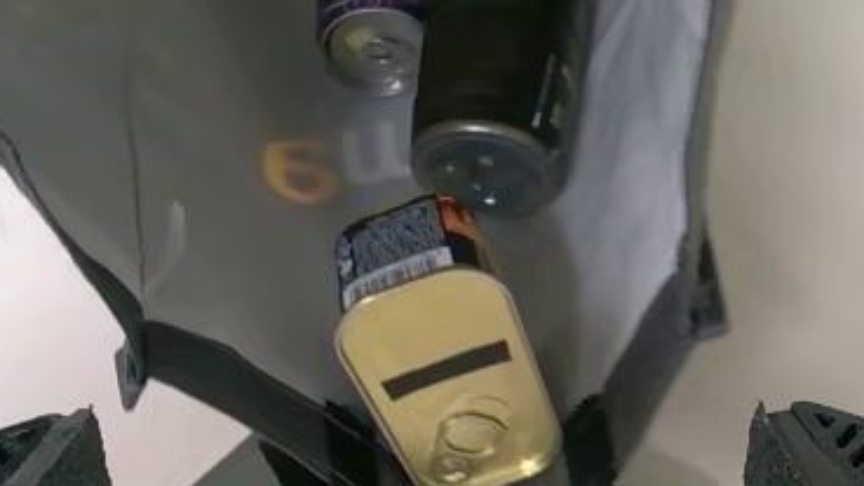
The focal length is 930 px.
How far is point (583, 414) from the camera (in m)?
0.320
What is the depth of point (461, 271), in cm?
27.7
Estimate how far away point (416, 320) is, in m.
0.283
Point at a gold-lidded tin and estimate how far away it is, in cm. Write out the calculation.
Pixel: (433, 346)
Opposite edges: (355, 383), (517, 320)
Apparent size = √((517 - 355)² + (383 - 320)²) = 174 px
Actual size ≈ 5.5 cm
Distance from the camera = focal length × actual size / apparent size = 930 × 5.5 / 174 = 29.4 cm
